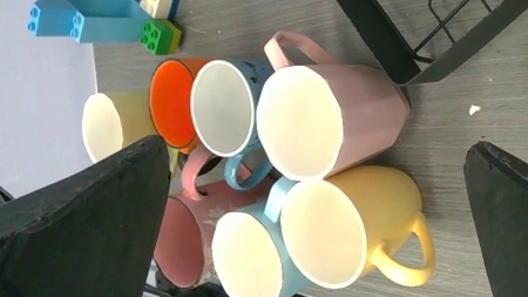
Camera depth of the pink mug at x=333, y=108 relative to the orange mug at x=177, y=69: closer.
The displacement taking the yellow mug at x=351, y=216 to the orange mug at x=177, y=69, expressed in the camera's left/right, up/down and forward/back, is 164 mm left, 109 mm up and 145 mm forward.
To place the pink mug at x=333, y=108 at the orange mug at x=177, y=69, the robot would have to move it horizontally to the left in the image.
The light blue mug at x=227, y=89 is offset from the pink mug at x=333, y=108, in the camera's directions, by 92 mm left, 13 mm up and 102 mm forward.
